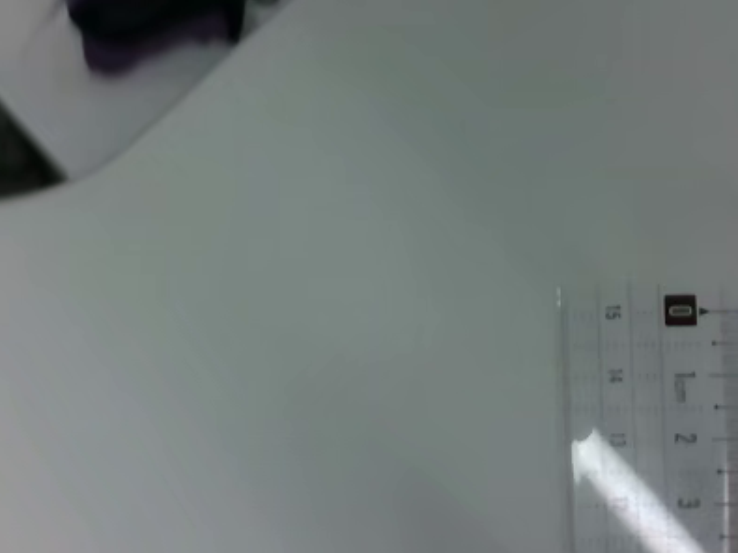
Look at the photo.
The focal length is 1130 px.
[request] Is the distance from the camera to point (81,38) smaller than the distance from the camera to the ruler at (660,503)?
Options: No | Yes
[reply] No
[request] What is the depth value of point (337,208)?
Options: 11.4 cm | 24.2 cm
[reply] 24.2 cm
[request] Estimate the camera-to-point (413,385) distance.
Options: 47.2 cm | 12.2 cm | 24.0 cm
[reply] 24.0 cm
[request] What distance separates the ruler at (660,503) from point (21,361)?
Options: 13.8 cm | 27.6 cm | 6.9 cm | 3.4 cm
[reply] 13.8 cm
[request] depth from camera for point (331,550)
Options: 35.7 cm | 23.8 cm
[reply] 23.8 cm
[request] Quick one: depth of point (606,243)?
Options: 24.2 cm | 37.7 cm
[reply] 24.2 cm
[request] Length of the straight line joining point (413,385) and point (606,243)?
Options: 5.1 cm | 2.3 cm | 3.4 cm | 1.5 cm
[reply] 5.1 cm
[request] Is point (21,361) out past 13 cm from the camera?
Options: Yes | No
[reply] Yes
